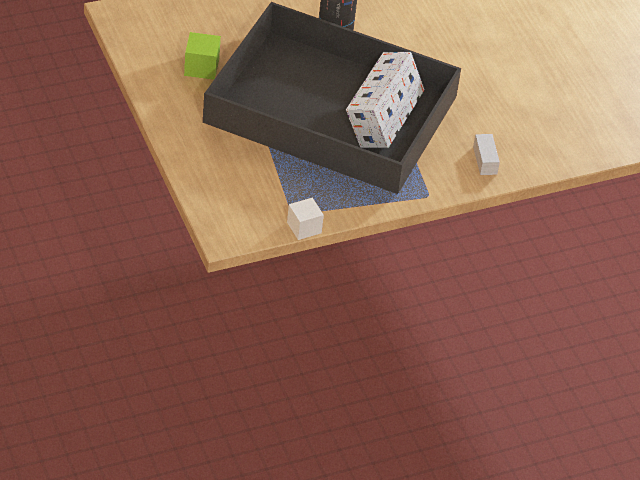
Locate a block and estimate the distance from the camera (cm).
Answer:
[202, 55], 423.4 cm

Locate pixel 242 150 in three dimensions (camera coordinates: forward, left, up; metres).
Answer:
(4.147, 0.145, 0.167)

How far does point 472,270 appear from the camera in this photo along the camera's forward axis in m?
5.180

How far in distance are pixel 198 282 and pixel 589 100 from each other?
1.167 metres

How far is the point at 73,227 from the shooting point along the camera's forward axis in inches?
203.63

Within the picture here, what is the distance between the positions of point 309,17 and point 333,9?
49mm

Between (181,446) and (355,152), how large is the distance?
978 mm

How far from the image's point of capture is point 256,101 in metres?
4.237

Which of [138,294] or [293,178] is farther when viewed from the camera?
[138,294]

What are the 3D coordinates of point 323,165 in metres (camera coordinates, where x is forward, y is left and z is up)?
(4.131, -0.007, 0.138)

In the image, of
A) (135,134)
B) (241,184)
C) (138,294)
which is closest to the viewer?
(241,184)

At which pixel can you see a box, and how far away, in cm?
[385,100], 412.9 cm

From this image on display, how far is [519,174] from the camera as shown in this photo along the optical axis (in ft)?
13.657

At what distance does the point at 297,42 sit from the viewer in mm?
4364

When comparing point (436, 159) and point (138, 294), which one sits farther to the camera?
point (138, 294)

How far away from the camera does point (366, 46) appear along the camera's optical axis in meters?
4.298

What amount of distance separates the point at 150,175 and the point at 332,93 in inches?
44.58

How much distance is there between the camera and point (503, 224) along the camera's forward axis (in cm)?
529.2

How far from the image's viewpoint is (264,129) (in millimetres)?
4132
